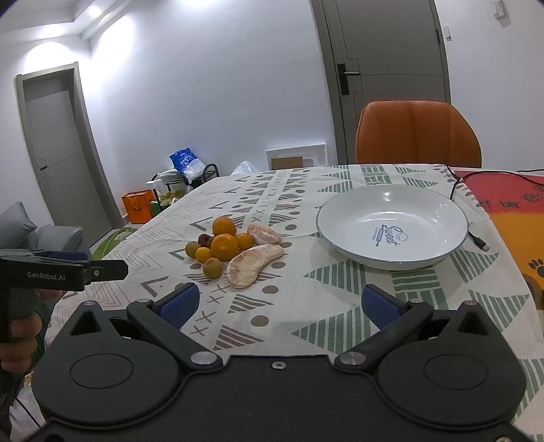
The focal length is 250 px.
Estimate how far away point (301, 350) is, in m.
0.204
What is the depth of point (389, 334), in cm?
6.6
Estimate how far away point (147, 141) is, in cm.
212.2
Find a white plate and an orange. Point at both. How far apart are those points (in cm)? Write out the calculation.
White plate: pixel (382, 226), depth ~ 34.8 cm
Orange: pixel (223, 244), depth ~ 34.4 cm
Gap across the image ~ 22.8 cm
Depth gap = 34.8 - 34.4 = 0.4 cm
Total distance = sqrt(gap across the image**2 + depth gap**2) = sqrt(22.8**2 + 0.4**2) = 22.8 cm
